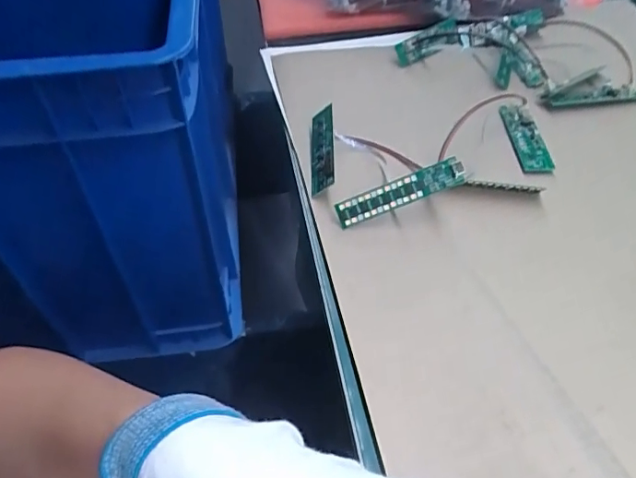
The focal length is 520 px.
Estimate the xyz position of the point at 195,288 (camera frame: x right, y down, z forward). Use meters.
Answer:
(-0.099, 0.040, 0.418)

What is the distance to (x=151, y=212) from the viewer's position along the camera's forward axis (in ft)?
1.127

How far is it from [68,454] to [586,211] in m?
0.338

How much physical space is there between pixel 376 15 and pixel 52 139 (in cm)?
39.1

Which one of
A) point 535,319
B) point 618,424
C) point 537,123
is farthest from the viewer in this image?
point 537,123

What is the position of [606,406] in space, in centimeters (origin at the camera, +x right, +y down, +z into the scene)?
(14.4, 8.4, 25.8)

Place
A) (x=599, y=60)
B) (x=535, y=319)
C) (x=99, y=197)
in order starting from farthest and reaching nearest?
(x=599, y=60) > (x=99, y=197) > (x=535, y=319)

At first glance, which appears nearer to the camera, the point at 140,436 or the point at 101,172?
the point at 140,436

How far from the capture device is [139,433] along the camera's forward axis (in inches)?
6.54

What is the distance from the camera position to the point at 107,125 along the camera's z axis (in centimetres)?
28.5

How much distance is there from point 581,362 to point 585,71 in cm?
31.7

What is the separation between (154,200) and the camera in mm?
335

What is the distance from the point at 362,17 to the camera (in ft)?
1.788

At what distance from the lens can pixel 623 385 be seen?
26.7 centimetres

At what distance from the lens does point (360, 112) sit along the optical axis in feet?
1.906

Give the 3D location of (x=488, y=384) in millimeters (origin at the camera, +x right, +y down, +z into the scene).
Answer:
(87, 74, 263)

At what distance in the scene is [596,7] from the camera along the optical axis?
57.2 cm

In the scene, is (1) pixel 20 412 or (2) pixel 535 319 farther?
(2) pixel 535 319

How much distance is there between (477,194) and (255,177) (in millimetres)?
511

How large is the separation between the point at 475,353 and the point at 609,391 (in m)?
0.068

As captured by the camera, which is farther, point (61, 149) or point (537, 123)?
point (537, 123)

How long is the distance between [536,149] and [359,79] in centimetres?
20.0

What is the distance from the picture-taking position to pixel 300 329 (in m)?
0.497
